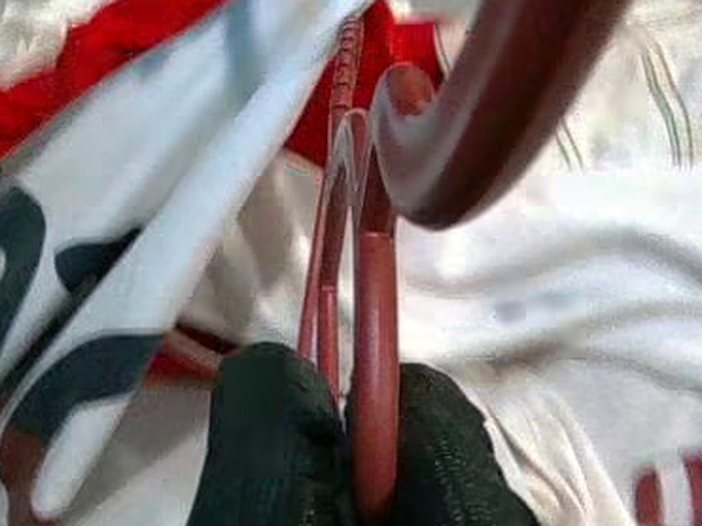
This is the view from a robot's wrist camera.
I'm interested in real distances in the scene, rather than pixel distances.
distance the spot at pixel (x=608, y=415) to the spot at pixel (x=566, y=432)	2.5 cm
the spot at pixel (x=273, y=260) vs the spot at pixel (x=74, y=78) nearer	the spot at pixel (x=273, y=260)
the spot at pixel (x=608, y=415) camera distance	27.2 cm
